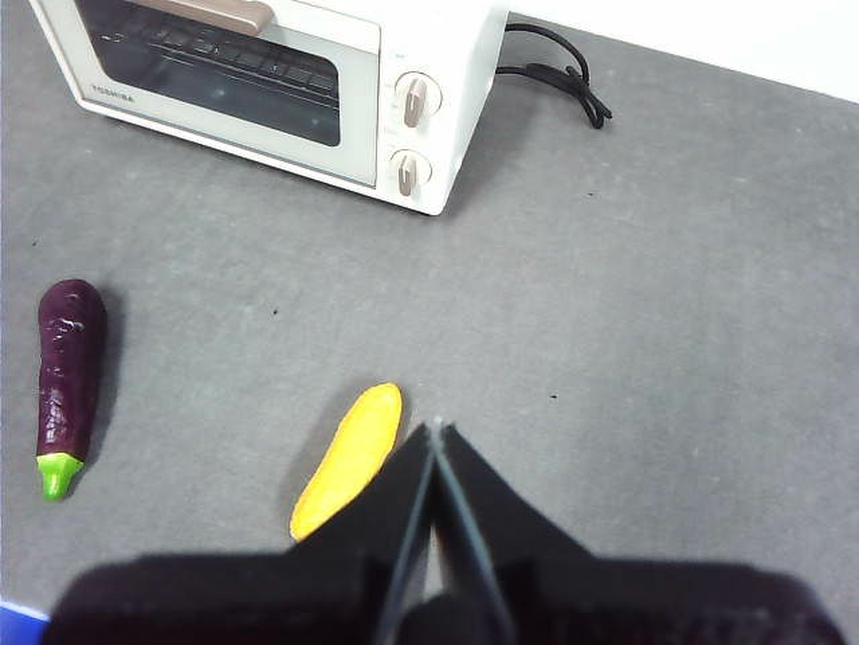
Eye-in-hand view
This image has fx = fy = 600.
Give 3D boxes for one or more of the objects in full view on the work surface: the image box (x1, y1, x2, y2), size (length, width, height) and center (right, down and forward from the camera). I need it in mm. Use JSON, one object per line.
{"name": "purple eggplant", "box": [36, 280, 107, 500], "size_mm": [157, 38, 41], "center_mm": [-256, 45, 445]}

